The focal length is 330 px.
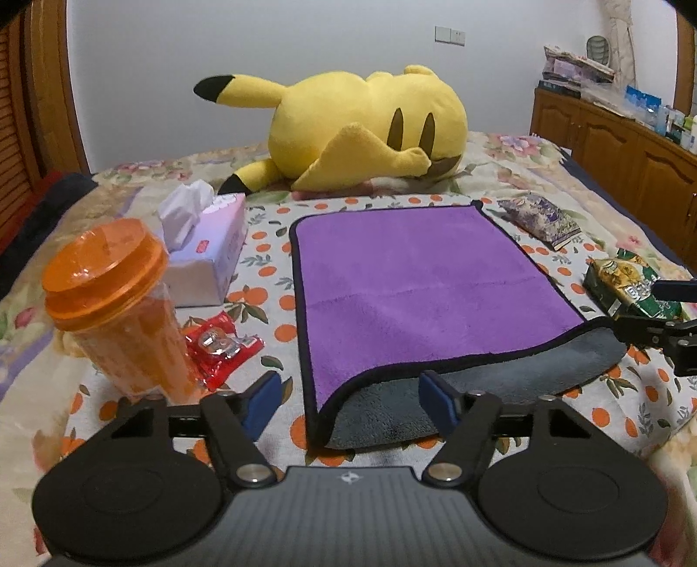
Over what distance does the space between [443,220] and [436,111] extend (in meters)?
0.242

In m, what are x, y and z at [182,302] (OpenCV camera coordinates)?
(-0.173, 0.001, 0.299)

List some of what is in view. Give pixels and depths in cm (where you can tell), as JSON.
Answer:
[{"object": "purple towel", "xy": [414, 287], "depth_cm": 32.4}, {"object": "orange cup", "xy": [117, 314], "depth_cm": 12.8}, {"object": "yellow plush toy", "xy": [361, 130], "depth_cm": 43.7}, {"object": "grey strip", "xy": [460, 385]}]

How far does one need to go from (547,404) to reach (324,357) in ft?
0.623

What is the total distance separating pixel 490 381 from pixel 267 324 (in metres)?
0.196

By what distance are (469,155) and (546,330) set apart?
0.653 meters

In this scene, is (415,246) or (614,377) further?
(415,246)

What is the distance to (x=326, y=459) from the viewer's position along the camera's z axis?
0.195 m

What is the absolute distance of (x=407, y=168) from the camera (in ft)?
1.704

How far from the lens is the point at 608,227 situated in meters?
0.531

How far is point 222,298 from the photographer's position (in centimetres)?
30.7

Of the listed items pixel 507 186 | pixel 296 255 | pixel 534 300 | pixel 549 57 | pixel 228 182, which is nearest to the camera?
pixel 534 300

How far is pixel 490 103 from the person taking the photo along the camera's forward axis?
146.0cm

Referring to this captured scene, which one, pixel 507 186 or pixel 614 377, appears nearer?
pixel 614 377

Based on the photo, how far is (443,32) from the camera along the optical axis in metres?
1.171

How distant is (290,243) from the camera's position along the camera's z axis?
391 millimetres

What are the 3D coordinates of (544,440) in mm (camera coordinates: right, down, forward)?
(47, 34, 64)

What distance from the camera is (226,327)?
0.273 meters
